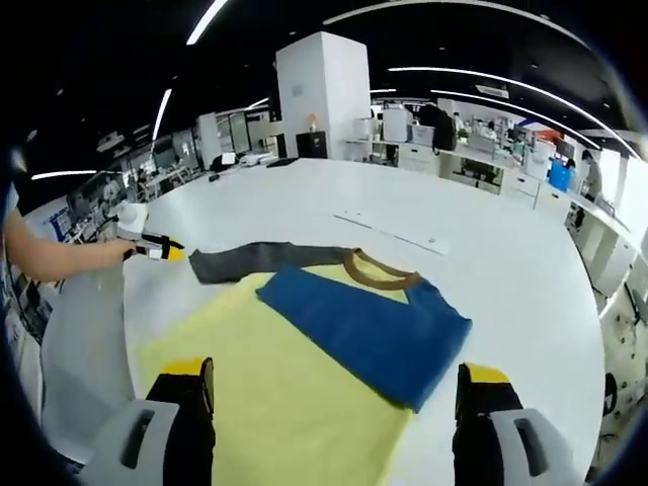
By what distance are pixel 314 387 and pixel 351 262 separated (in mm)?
225

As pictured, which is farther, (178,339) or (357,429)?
(178,339)

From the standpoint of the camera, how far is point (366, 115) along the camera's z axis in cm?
270.5

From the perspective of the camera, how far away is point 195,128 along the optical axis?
425.3cm

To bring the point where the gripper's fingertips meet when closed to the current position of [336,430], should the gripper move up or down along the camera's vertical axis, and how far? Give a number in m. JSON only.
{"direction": "down", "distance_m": 0.112}

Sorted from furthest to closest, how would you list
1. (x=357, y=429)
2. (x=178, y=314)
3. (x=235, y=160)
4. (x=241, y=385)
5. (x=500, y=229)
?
(x=235, y=160)
(x=500, y=229)
(x=178, y=314)
(x=241, y=385)
(x=357, y=429)

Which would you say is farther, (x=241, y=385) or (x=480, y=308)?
(x=480, y=308)

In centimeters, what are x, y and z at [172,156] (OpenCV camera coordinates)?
(-444.4, -298.6, 418.1)

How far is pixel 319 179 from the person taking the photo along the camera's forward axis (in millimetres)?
848

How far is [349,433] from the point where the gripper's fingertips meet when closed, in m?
0.119

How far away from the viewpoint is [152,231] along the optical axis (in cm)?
65.0

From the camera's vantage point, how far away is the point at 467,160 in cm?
242.4

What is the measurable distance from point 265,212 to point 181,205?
62.5cm

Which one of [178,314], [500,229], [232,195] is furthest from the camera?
[232,195]

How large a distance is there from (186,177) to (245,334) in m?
5.300

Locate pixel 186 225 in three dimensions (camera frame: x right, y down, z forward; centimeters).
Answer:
(-51.3, -13.5, 62.3)

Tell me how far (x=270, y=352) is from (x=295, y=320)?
2.29 inches

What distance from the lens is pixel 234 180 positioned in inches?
41.57

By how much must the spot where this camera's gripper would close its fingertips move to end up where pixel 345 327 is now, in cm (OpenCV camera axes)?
(0.7, 2.8, 14.2)

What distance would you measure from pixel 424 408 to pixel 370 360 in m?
0.087

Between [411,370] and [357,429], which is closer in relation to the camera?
[357,429]

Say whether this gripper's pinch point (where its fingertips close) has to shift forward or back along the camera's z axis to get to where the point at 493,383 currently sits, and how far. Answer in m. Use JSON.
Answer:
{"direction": "back", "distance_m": 0.062}

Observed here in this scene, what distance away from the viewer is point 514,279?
30.8cm

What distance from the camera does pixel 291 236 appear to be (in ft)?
1.583

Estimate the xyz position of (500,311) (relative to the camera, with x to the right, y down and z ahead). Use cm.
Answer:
(27.0, 7.7, 25.9)

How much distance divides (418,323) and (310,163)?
1.174 meters

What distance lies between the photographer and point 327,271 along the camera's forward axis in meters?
0.366
